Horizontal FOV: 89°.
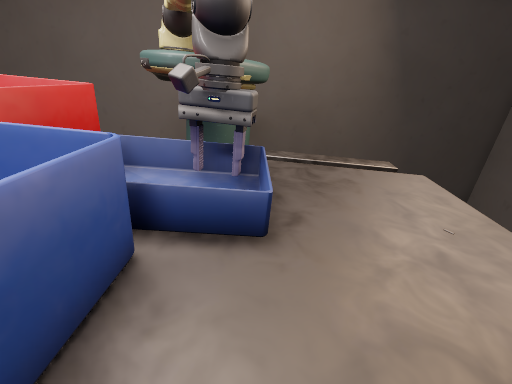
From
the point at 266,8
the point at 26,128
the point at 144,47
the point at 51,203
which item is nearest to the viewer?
the point at 51,203

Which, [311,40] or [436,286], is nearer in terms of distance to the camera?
[436,286]

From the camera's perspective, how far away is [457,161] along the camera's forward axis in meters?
1.622

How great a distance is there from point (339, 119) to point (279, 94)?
0.388 metres

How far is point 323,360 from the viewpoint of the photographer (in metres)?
0.179

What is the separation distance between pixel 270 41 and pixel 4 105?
1.338 metres

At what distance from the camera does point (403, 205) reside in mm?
429

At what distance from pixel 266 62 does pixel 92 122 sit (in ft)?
3.805

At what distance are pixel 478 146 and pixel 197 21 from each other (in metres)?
1.890

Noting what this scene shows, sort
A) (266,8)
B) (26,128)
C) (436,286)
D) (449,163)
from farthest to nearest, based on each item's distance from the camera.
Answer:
1. (449,163)
2. (266,8)
3. (436,286)
4. (26,128)

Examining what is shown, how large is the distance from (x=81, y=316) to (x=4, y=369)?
0.182 feet

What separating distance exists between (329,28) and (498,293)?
1.481m

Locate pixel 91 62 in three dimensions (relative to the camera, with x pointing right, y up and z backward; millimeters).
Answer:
(-946, 745, -1501)

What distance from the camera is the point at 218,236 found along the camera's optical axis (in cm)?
30.2

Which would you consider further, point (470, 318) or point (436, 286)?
point (436, 286)

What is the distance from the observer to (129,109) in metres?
1.598

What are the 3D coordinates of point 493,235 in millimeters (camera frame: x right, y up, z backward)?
(330, -60, -362)

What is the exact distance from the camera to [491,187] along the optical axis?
1442 millimetres

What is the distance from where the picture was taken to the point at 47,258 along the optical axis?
0.148 metres

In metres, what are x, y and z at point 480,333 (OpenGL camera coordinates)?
(0.181, -0.114, -0.211)

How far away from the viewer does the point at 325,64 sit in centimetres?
144.3

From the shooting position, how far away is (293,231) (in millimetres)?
326

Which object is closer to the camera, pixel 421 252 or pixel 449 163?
pixel 421 252
